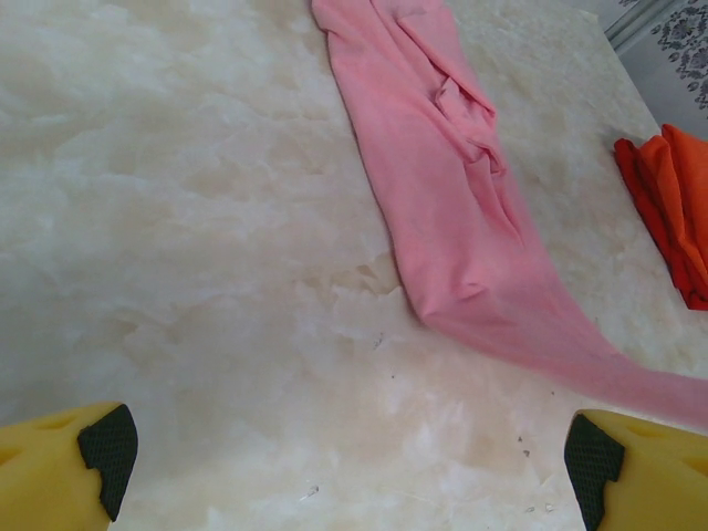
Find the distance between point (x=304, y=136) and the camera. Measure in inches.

11.0 in

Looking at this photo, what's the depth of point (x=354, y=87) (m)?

0.316 m

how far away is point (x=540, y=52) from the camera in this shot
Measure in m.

0.535 m

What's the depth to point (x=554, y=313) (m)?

0.314 m

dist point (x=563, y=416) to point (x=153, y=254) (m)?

0.273 m

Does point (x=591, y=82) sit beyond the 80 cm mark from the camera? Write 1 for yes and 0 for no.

0

